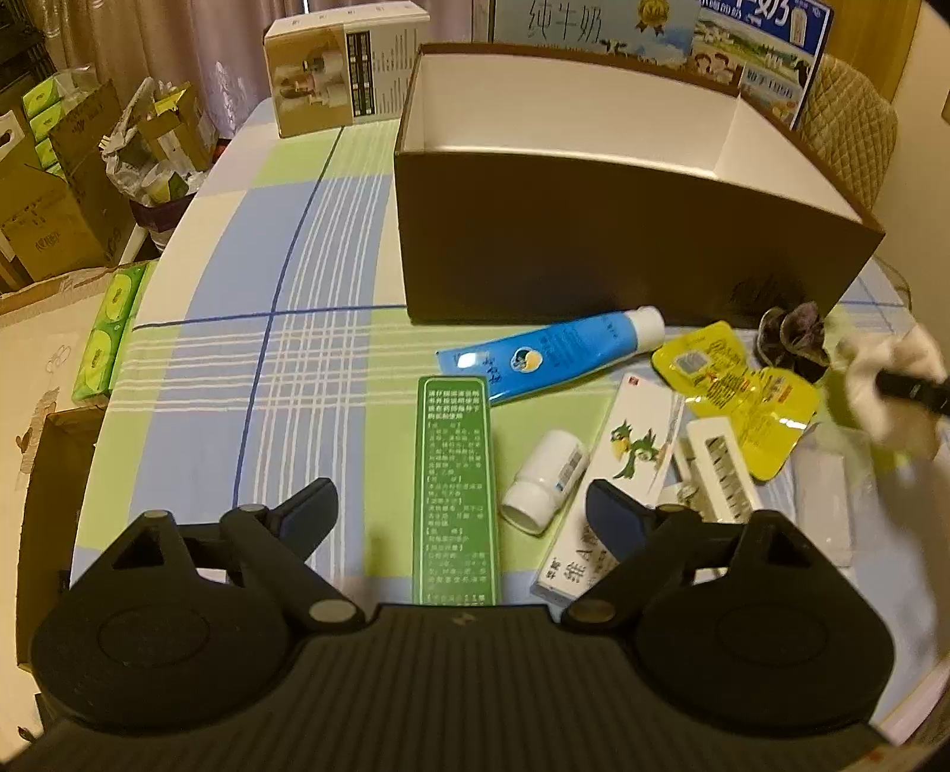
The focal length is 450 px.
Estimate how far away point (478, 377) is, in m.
0.193
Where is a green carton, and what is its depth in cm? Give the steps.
Pixel: (455, 487)
Edge pixels: (414, 490), (496, 490)
Size in the image = 496 - 414 = 82 px
Actual size ≈ 3.1 cm
Distance from the camera = focal length · actual size / size in the image = 450 · 3.1 / 82 = 17.0 cm
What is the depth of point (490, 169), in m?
0.192
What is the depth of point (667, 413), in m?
0.219
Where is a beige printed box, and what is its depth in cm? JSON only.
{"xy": [339, 72], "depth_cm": 39.1}
